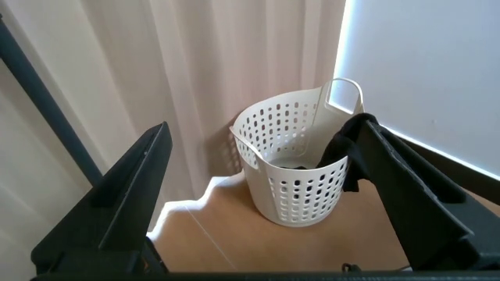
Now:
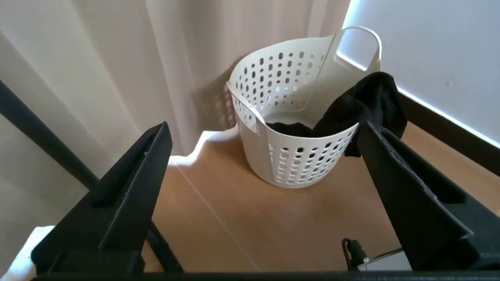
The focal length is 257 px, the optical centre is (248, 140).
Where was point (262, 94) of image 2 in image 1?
[264, 141]
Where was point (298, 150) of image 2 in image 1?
[296, 183]
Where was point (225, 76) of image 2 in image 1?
[229, 126]
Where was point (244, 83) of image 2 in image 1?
[248, 131]
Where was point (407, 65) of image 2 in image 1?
[394, 109]
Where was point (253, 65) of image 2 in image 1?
[254, 116]
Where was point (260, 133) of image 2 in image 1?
[260, 169]
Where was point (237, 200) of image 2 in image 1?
[245, 240]
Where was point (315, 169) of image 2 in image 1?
[316, 204]
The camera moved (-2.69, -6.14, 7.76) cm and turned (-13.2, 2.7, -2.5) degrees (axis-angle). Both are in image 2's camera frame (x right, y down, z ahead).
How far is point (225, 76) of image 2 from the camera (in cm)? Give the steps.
Match in image 1: (229, 126)
Lens distortion: small
Without the rotation = (229, 126) rotated by (13.2, -2.7, 2.5) degrees = (218, 63)
Shift in y = 63 - 76 = -13 px
Pixels from centre = 63 - 140 = -77 px
Depth = (focal length * move down - pixels from centre * move ahead) / shift = (257 * (-6.14) - (-77) * 7.76) / (-13) = (-1577.98 - (-597.52)) / (-13) = -980.46 / (-13) = 75.4 cm
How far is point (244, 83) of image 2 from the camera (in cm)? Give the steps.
Match in image 1: (248, 131)
Lens distortion: small
Without the rotation = (248, 131) rotated by (13.2, -2.7, 2.5) degrees = (237, 70)
Shift in y = 70 - 83 = -13 px
Pixels from centre = 70 - 140 = -70 px
Depth = (focal length * move down - pixels from centre * move ahead) / shift = (257 * (-6.14) - (-70) * 7.76) / (-13) = (-1577.98 - (-543.2)) / (-13) = -1034.78 / (-13) = 79.6 cm
